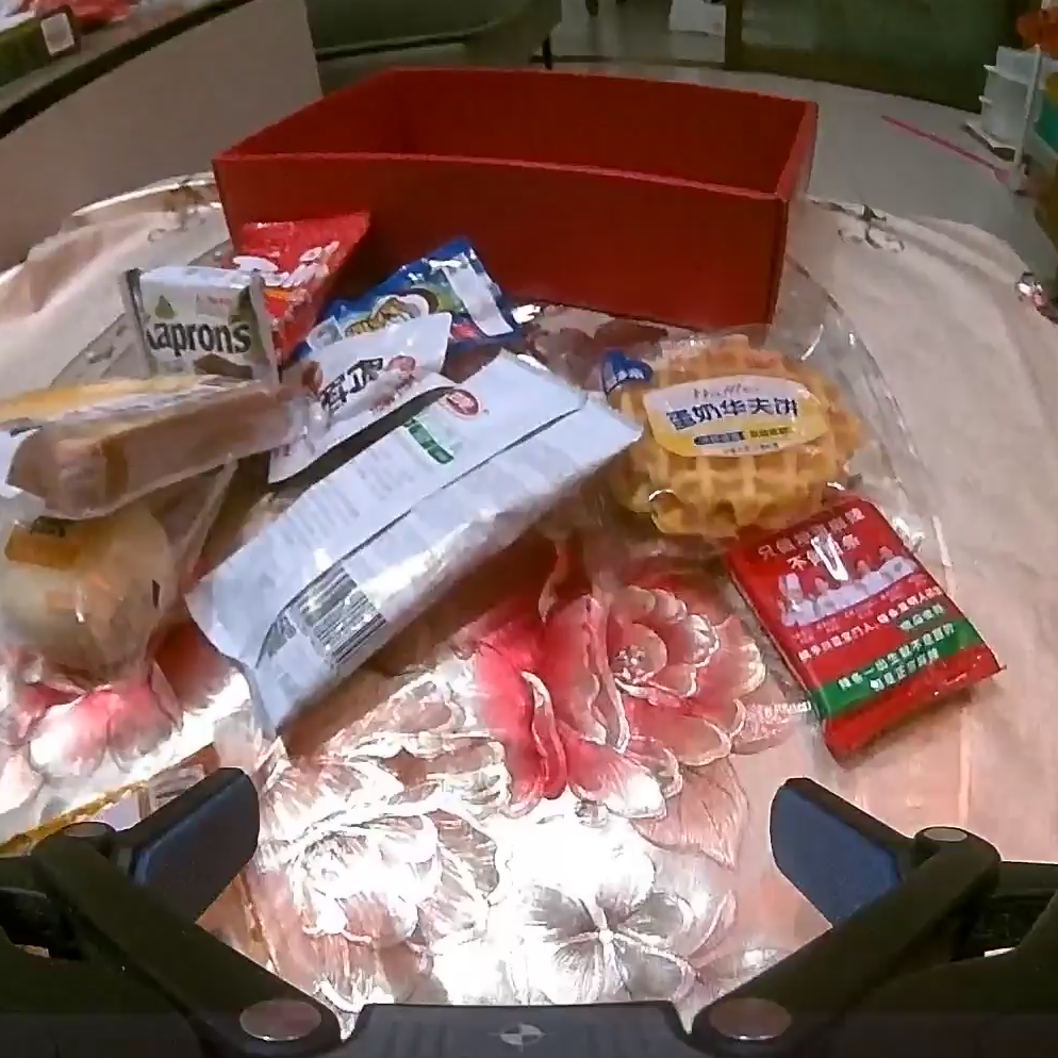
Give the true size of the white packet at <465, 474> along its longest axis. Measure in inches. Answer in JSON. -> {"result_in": 5.3}
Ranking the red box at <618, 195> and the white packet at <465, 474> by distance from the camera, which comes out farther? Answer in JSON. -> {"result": "red box"}
